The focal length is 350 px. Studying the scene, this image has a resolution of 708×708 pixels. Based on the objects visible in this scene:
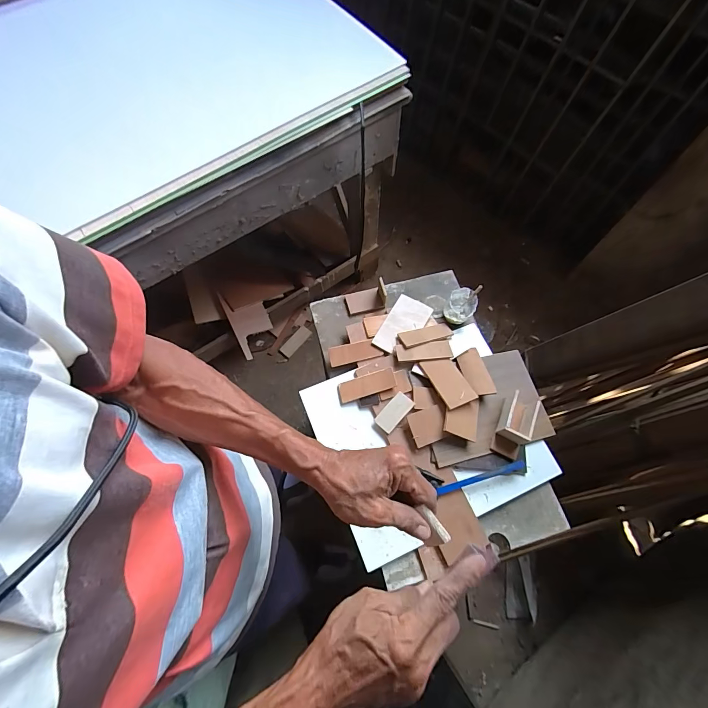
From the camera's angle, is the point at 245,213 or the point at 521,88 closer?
the point at 245,213

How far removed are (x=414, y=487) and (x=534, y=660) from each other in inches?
41.75

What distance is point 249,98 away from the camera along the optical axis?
3.833 ft

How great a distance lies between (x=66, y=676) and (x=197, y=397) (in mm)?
196

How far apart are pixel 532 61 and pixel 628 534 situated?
62.35 inches

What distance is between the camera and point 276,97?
112.5cm

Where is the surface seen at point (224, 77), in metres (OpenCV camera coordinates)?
(-0.431, -0.920, 1.158)

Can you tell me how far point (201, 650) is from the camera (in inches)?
13.59

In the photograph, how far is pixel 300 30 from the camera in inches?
38.06

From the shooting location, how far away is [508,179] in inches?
55.41

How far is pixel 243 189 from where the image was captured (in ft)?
2.471

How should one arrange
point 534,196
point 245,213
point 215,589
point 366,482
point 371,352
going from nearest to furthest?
point 366,482
point 215,589
point 371,352
point 245,213
point 534,196

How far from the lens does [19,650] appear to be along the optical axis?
15.2 centimetres

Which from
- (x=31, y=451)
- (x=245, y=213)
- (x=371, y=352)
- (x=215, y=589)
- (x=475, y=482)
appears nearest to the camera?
(x=31, y=451)

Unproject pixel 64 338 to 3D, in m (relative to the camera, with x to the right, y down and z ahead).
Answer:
(-0.180, -0.010, 0.216)

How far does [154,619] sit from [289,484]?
0.924 meters

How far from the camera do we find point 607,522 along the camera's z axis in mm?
877

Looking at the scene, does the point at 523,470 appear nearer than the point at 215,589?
No

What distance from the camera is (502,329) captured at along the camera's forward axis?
4.553 ft

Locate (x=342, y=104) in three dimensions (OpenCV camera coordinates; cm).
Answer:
(-2.6, -55.1, 77.0)

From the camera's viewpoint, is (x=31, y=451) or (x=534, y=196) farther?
(x=534, y=196)

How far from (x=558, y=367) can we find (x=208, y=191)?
3.049 feet

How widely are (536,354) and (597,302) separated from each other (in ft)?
2.328
